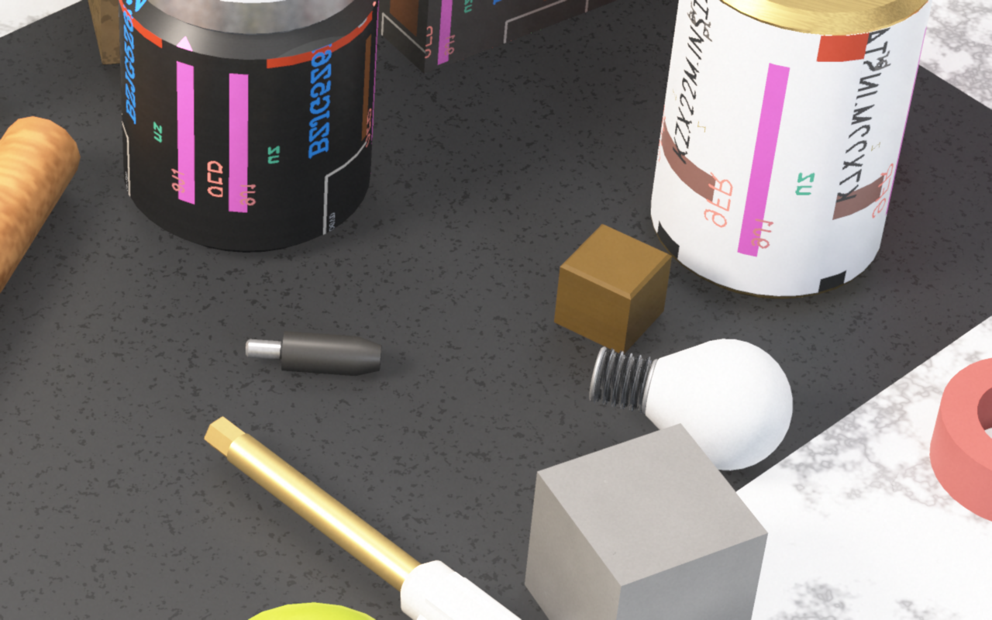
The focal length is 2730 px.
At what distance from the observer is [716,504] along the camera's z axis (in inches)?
28.42

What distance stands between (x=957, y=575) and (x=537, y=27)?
0.890ft

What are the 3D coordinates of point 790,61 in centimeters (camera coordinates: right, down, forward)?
(8.5, -7.1, 78.6)

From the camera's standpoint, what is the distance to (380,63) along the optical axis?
3.044 ft

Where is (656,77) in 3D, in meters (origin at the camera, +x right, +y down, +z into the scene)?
(0.055, -0.079, 0.932)

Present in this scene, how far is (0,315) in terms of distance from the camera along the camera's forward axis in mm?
823

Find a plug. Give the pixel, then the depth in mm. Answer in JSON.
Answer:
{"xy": [319, 353], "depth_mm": 805}

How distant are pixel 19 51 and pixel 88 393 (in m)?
0.17

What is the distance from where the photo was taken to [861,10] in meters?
0.78

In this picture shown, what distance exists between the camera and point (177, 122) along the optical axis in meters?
0.81

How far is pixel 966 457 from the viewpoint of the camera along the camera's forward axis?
2.561 ft

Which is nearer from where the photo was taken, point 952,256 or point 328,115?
point 328,115

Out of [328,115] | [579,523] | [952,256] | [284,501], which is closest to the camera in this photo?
[579,523]

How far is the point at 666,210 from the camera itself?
33.56 inches

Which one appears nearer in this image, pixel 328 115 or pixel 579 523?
pixel 579 523

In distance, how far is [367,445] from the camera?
793 mm

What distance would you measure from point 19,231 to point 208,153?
0.204ft

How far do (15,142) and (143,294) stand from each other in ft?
0.21

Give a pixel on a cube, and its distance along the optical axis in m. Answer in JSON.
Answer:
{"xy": [643, 535], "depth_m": 0.712}
